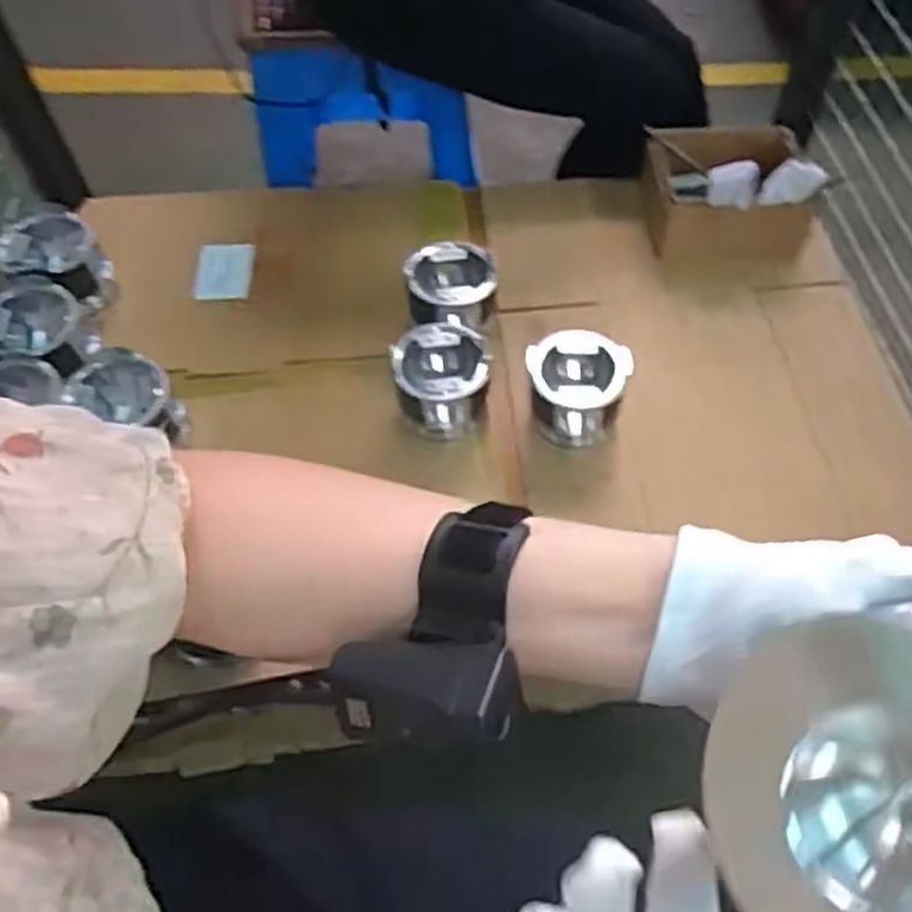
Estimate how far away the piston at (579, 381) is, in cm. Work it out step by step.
Endpoints: (577, 329), (577, 448)
Physical size ≈ 12.7 cm
Size in pixels = 448 − 329 = 119 px
Focal length ≈ 850 px
Depth = focal length × physical size ÷ size in pixels = 850 × 12.7 ÷ 119 = 90.7 cm
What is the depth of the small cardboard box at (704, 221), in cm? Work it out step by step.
Endpoints: (642, 204), (813, 204)
Physical size ≈ 22.4 cm
Size in pixels = 813 − 642 = 171 px
Depth = focal length × physical size ÷ size in pixels = 850 × 22.4 ÷ 171 = 111.3 cm
